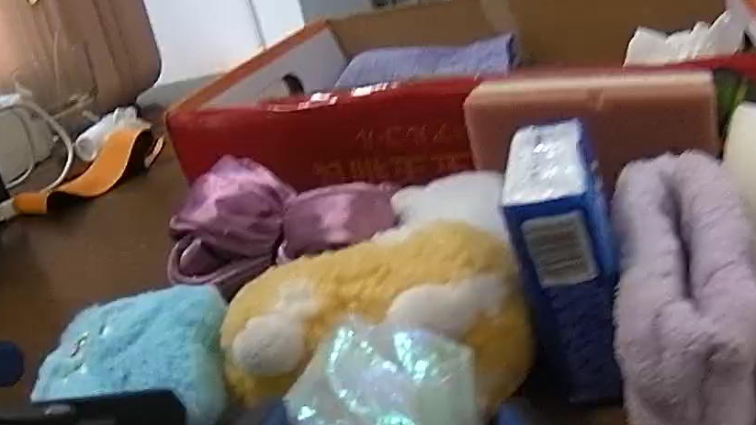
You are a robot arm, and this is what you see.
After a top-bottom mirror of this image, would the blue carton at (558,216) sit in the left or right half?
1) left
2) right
2) right
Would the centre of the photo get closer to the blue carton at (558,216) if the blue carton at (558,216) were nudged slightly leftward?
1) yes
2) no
1) yes
